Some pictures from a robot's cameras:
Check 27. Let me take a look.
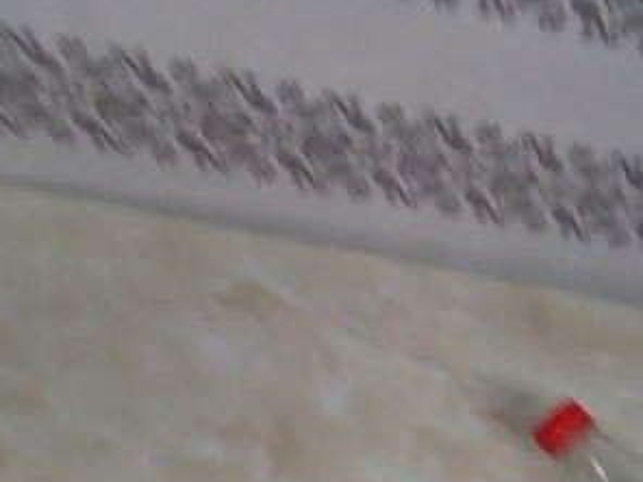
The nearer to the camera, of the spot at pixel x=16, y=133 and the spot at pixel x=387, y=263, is the spot at pixel x=16, y=133.
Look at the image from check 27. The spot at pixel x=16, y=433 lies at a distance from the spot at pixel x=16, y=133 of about 179 millimetres.
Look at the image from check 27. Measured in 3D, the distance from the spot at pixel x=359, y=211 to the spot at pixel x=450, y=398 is 128 millimetres.
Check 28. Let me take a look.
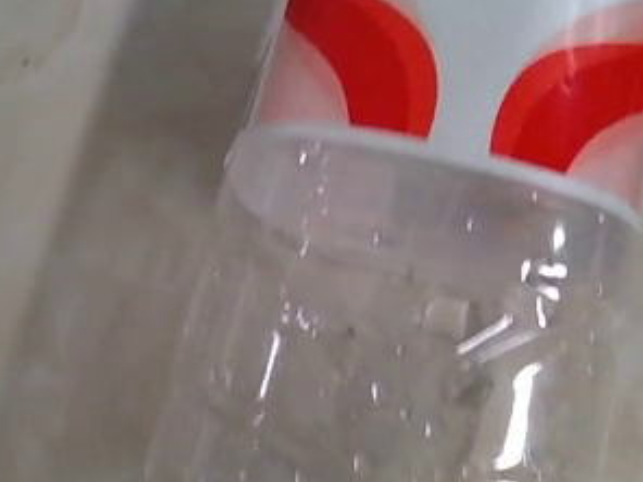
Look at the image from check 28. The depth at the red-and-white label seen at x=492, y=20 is 114 millimetres.
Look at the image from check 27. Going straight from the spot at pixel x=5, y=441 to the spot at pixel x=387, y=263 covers 264 millimetres.
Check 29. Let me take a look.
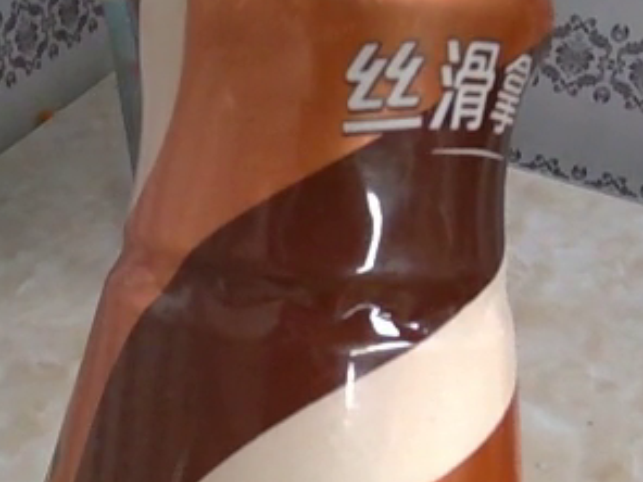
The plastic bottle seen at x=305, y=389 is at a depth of 62 millimetres.
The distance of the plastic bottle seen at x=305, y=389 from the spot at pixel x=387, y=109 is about 21 millimetres.
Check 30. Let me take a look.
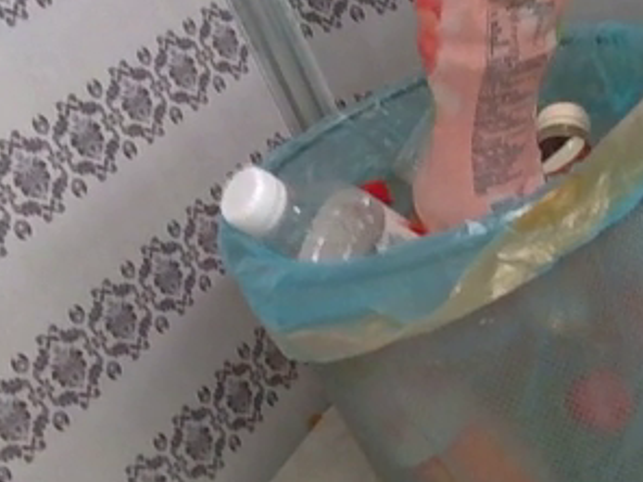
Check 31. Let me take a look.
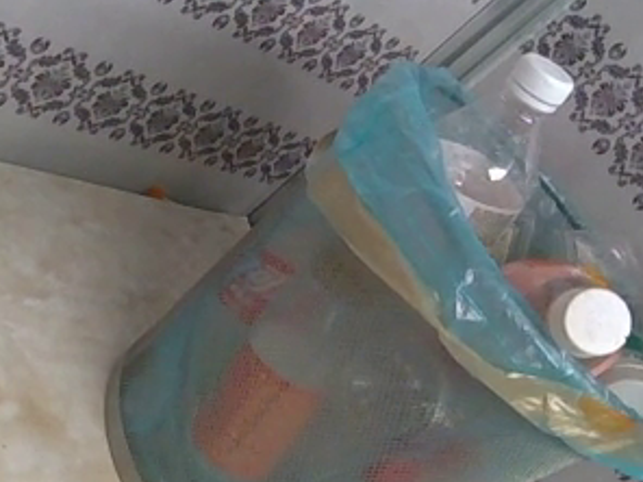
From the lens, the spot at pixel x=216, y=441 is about 515 millimetres away.
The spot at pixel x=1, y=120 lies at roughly 630 millimetres from the camera.
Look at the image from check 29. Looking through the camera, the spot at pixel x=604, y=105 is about 747 millimetres away.
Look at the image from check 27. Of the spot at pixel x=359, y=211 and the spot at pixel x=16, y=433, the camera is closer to the spot at pixel x=16, y=433.
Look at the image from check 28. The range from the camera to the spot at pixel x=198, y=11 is 183 millimetres.
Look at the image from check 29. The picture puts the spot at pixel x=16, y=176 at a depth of 693 millimetres.
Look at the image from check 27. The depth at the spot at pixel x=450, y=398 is 487 millimetres.
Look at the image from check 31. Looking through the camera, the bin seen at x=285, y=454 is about 494 millimetres away.
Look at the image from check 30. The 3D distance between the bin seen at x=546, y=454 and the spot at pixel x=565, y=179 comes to 160 millimetres.
